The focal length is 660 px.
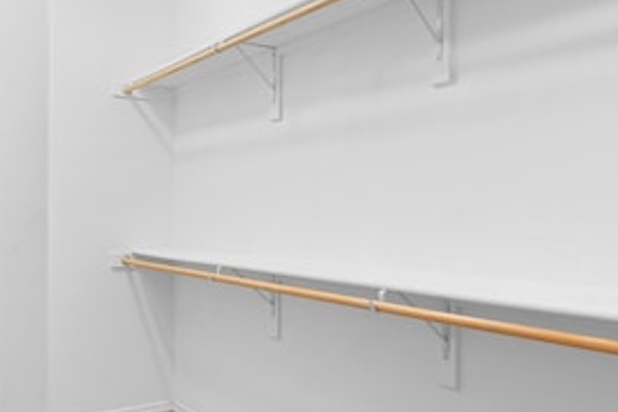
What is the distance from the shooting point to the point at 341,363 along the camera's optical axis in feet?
8.15

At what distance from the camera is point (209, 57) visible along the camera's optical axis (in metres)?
2.81

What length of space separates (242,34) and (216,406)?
1.87 metres

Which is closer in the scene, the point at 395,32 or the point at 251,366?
the point at 395,32

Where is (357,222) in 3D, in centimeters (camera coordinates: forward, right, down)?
(241, 17, 6)

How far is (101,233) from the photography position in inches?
140

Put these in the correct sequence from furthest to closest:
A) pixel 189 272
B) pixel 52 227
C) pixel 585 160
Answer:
pixel 52 227, pixel 189 272, pixel 585 160

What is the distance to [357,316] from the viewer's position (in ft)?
7.85

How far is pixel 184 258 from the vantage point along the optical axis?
9.79ft

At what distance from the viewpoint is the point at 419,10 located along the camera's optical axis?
203 cm

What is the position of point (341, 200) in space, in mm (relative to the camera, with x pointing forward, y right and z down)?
(2489, 118, -20)

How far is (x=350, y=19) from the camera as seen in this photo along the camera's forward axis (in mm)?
2418

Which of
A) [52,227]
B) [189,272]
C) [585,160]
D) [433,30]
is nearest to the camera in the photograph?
[585,160]

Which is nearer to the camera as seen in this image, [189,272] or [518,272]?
[518,272]

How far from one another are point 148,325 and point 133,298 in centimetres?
18

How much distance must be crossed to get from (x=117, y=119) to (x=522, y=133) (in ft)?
7.92

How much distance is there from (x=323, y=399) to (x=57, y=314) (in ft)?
5.28

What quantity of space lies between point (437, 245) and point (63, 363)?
2.26 m

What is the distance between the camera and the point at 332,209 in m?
2.53

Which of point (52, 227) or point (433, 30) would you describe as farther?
point (52, 227)

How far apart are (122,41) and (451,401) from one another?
104 inches

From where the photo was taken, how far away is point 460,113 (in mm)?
2014

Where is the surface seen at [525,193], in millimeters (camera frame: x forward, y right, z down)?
(1818, 584, -32)
